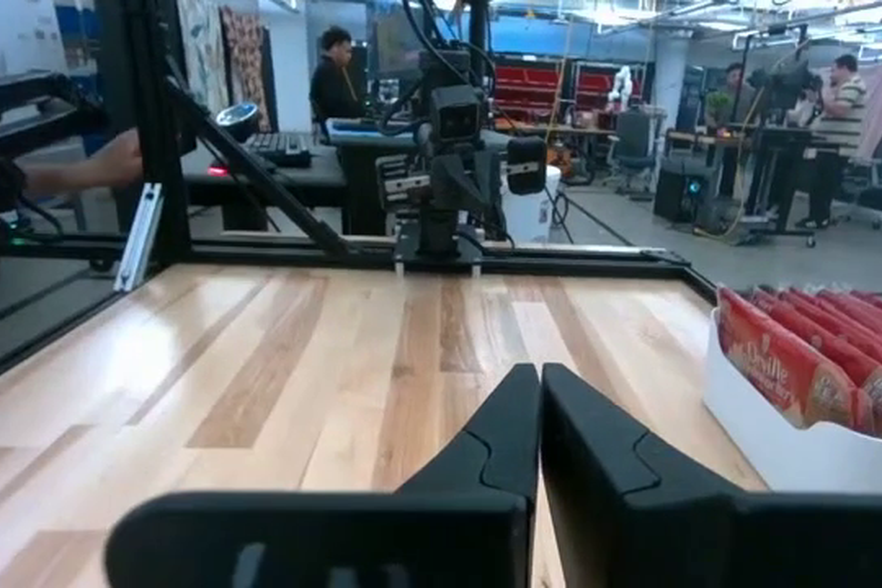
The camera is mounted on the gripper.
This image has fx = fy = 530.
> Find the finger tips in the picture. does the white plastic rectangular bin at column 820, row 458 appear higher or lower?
lower
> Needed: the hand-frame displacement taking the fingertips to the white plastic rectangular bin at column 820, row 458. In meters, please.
0.192 m right, then 0.150 m down, then 0.171 m forward
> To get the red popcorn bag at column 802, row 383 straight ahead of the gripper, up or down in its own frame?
down
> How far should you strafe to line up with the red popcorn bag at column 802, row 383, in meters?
0.188 m right
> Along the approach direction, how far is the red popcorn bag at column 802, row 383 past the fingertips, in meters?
approx. 0.199 m
